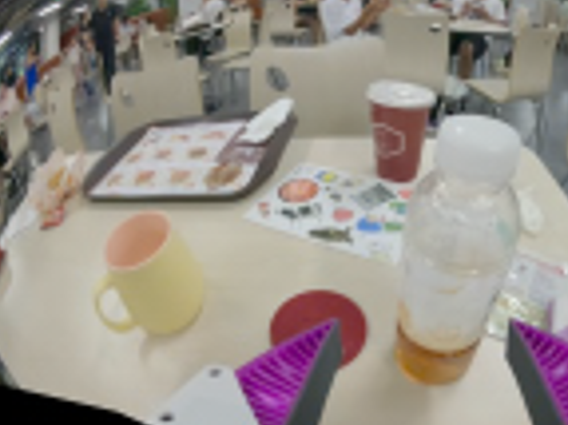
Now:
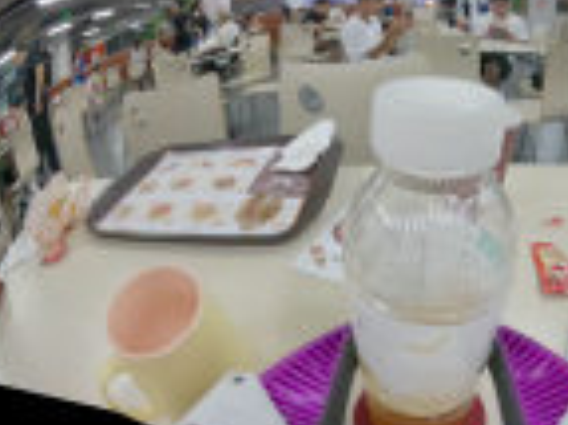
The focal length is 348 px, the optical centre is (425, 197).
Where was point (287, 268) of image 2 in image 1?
[240, 219]
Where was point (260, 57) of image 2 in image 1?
[242, 32]
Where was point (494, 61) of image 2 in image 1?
[470, 40]
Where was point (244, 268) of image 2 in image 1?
[208, 219]
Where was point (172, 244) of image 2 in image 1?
[154, 203]
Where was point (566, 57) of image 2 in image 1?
[536, 40]
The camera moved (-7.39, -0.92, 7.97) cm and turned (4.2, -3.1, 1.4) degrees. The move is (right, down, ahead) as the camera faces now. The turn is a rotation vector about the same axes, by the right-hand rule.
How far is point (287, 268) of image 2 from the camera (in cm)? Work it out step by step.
Same point in image 1: (240, 219)
Lens distortion: too large to triangulate
Depth ≈ 32.8 cm
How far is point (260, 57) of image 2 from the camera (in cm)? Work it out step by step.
Same point in image 1: (242, 32)
Lens distortion: too large to triangulate
Depth ≈ 288.0 cm
